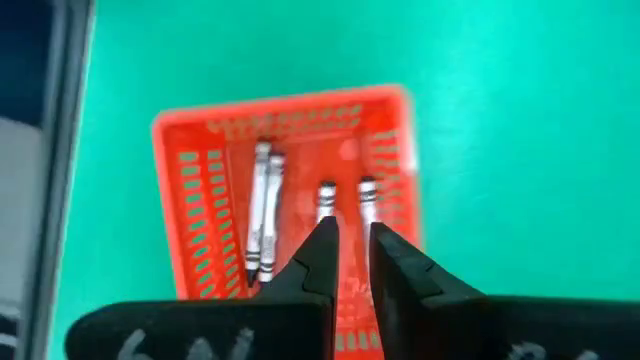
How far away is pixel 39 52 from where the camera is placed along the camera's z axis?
0.633 ft

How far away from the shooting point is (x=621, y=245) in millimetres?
188

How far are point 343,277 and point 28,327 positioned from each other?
20.0 centimetres

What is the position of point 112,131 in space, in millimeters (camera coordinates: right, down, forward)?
(-128, -31, 198)

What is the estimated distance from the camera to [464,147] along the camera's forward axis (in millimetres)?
189

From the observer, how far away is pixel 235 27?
189mm

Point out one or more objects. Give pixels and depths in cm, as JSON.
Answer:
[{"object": "red tray", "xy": [180, 130], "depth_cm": 15.3}]

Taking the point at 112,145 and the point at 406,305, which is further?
the point at 112,145

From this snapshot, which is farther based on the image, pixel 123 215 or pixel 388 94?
pixel 123 215

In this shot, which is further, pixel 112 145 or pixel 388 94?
pixel 112 145

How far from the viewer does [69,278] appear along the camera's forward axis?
8.02 inches

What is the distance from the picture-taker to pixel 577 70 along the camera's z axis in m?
0.183

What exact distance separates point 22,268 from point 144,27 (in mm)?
166

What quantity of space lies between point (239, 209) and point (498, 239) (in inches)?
6.22

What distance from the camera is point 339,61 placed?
7.41 inches

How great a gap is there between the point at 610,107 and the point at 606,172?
3.7 centimetres

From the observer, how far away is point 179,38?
191mm

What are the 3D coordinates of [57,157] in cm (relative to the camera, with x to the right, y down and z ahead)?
(-16.2, -1.5, 19.7)
